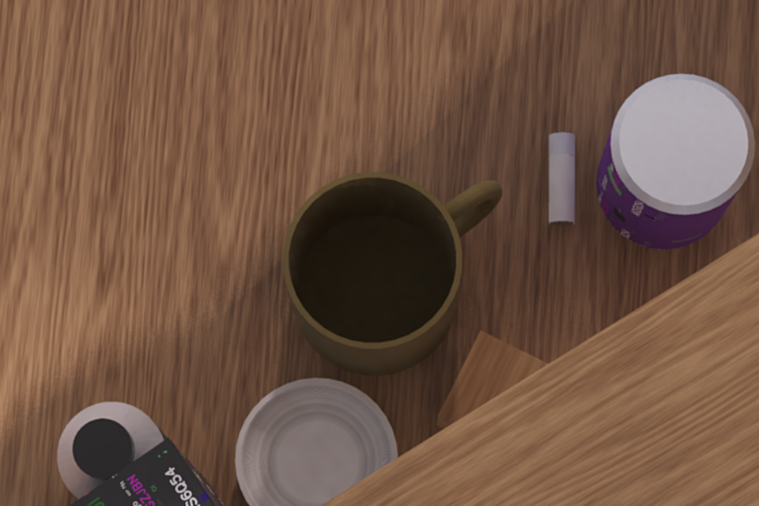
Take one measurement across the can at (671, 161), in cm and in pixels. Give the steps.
True size ~ 7.1 cm
Opposite edges: (610, 133), (737, 191)
Apparent size = sqrt((737 - 610)**2 + (191 - 133)**2) = 140 px
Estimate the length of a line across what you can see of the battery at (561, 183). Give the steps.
True size ~ 5.2 cm
Opposite edges: (561, 132), (561, 225)
Apparent size = 225 - 132 = 93 px
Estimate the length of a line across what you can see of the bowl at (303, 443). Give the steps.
True size ~ 8.4 cm
Opposite edges: (239, 483), (372, 401)
Apparent size = sqrt((372 - 239)**2 + (483 - 401)**2) = 156 px
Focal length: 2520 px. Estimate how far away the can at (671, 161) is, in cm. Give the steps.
Depth = focal length * true size / apparent size = 2520 * 7.1 / 140 = 127.8 cm
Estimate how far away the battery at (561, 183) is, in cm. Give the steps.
Depth = focal length * true size / apparent size = 2520 * 5.2 / 93 = 140.9 cm
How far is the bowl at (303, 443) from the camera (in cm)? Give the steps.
Depth = focal length * true size / apparent size = 2520 * 8.4 / 156 = 135.7 cm
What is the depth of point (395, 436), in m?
1.377
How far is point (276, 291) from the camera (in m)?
1.392
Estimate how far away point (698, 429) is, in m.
0.861
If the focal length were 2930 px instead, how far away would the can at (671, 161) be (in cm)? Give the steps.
Depth = focal length * true size / apparent size = 2930 * 7.1 / 140 = 148.6 cm
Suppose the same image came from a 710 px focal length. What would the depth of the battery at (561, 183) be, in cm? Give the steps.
Depth = focal length * true size / apparent size = 710 * 5.2 / 93 = 39.7 cm
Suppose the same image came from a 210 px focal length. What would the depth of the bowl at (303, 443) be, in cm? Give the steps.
Depth = focal length * true size / apparent size = 210 * 8.4 / 156 = 11.3 cm
